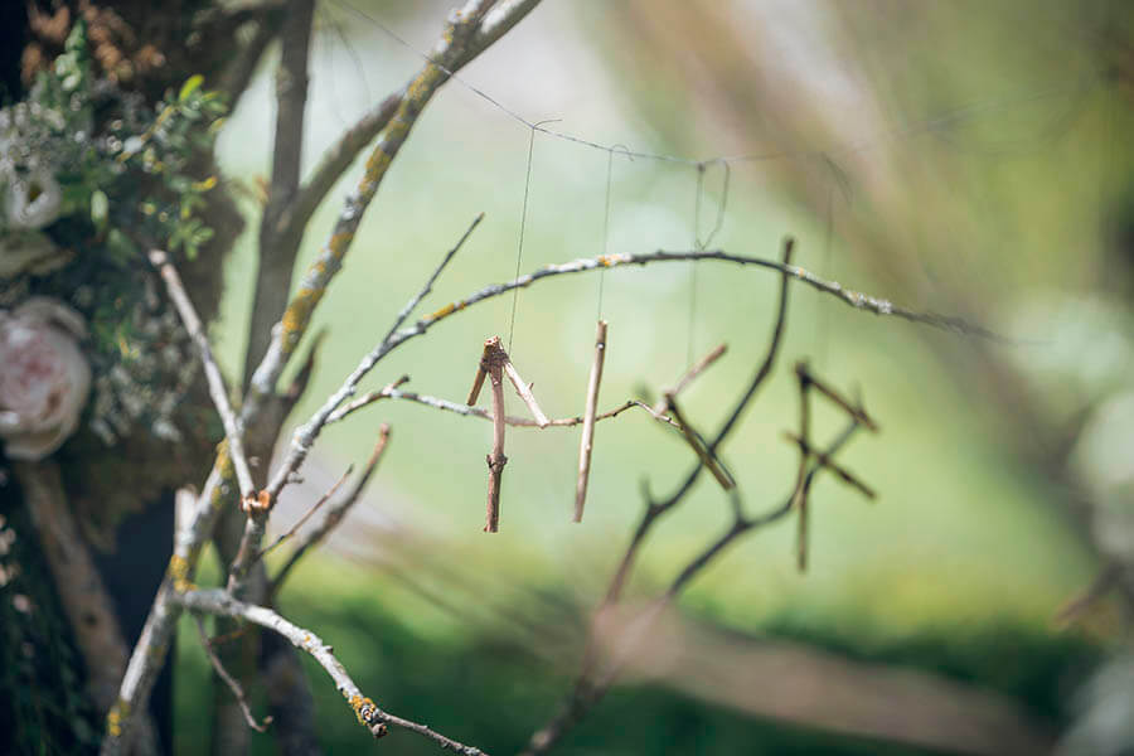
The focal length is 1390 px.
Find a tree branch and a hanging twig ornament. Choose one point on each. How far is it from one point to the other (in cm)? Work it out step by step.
Tree branch: pixel (209, 371), depth ≈ 59.8 cm
Hanging twig ornament: pixel (499, 422), depth ≈ 47.5 cm
Gap in the image plane ≈ 13.2 cm
Depth gap = 59.8 − 47.5 = 12.3 cm
Straight-line distance = √(gap in the image plane² + depth gap²) = √(13.2² + 12.3²) = 18.0 cm
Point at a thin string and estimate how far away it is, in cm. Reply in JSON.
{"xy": [521, 234], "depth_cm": 55.3}
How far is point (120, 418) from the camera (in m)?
0.68
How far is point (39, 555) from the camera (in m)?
0.69
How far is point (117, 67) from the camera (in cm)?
65.5
